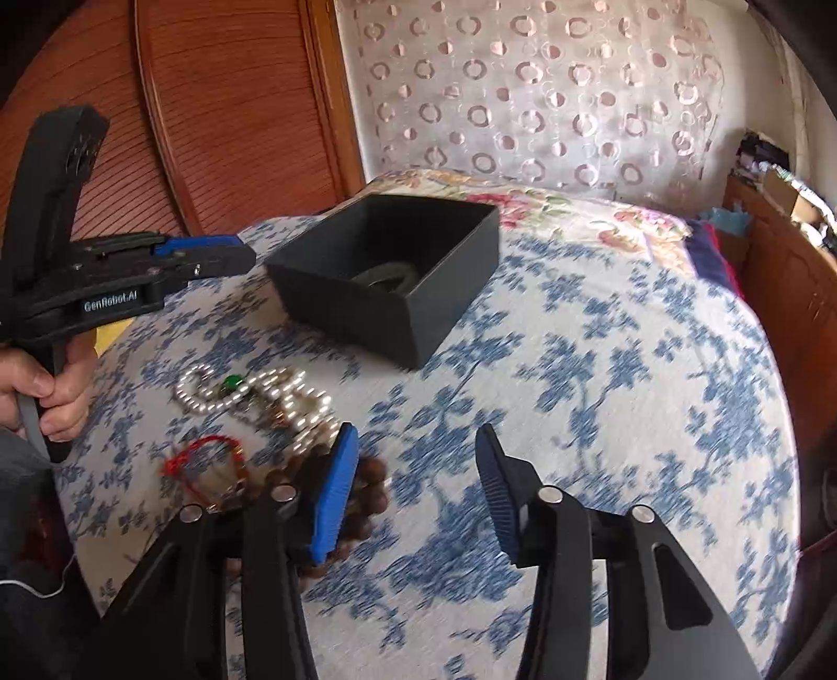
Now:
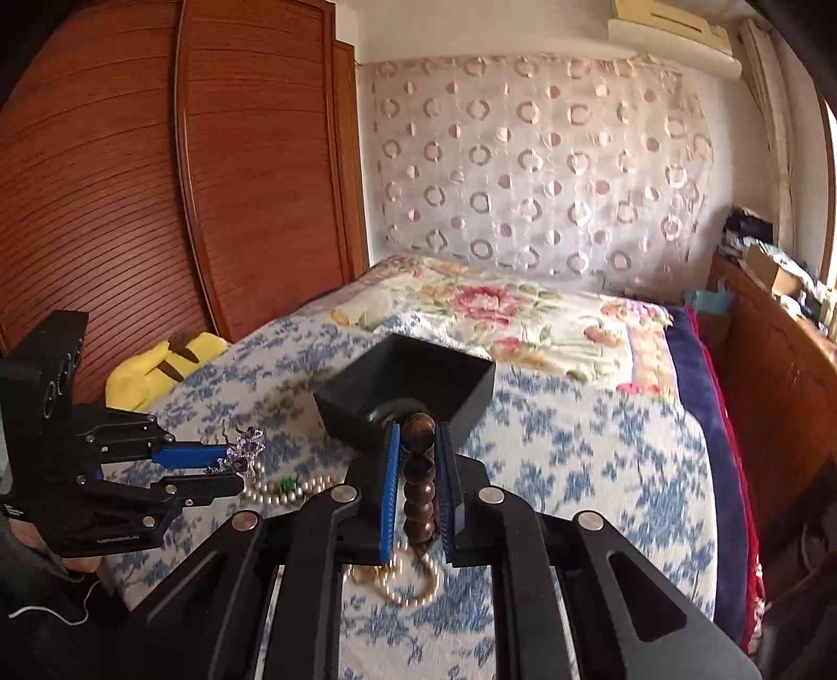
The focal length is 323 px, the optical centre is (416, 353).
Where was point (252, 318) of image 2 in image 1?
hidden
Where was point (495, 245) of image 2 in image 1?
[497, 158]
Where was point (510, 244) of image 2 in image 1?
[513, 156]
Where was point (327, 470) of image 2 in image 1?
[283, 360]
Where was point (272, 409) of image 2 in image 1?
[232, 306]
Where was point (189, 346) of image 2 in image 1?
hidden
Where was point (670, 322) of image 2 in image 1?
[688, 233]
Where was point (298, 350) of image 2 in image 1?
[270, 245]
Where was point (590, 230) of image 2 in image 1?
[598, 142]
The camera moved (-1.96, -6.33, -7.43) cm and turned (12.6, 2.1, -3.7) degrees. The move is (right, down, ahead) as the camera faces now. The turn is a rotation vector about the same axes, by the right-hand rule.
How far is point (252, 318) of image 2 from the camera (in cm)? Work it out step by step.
In image 1: hidden, so can't triangulate
Estimated depth ~ 104.2 cm
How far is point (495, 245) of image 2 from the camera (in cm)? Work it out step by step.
In image 1: (497, 158)
Lens distortion: too large to triangulate
Estimated depth ~ 203.7 cm
